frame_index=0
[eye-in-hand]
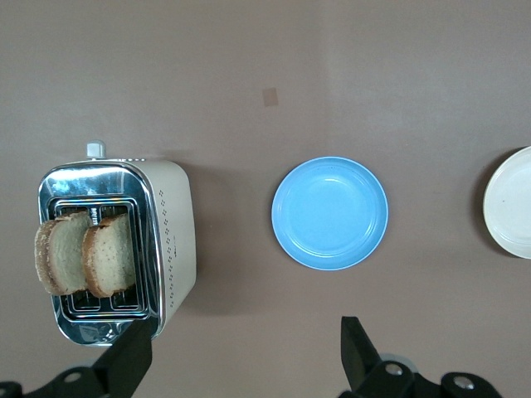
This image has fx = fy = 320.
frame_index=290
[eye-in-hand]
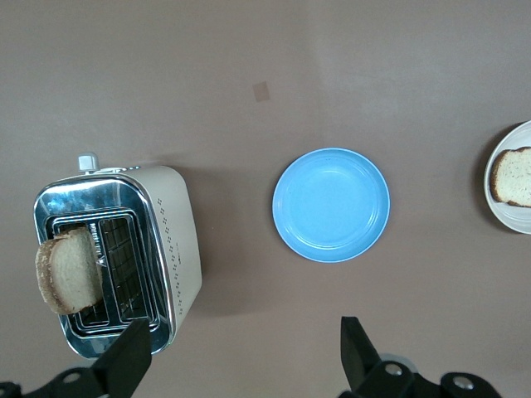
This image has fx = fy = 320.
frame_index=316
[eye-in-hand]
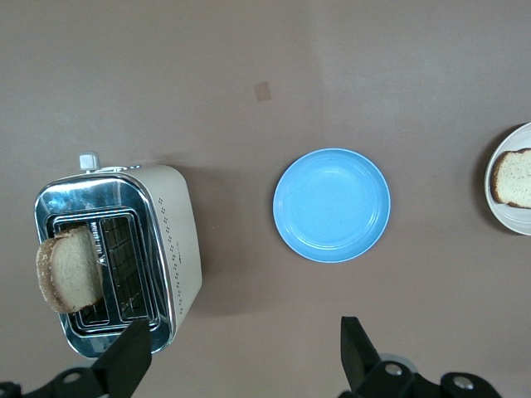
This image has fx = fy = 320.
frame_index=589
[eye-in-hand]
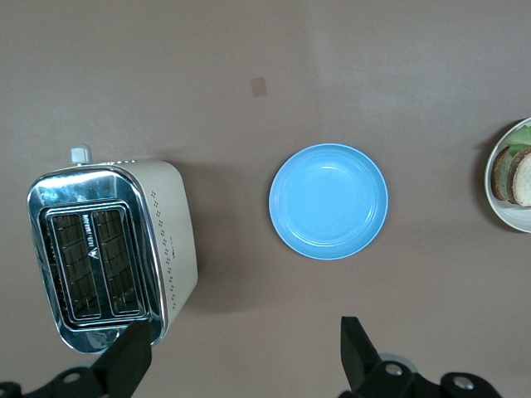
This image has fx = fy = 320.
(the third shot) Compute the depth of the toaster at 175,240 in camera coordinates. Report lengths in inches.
18
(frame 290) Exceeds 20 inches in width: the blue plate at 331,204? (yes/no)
No.
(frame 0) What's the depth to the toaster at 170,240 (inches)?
18
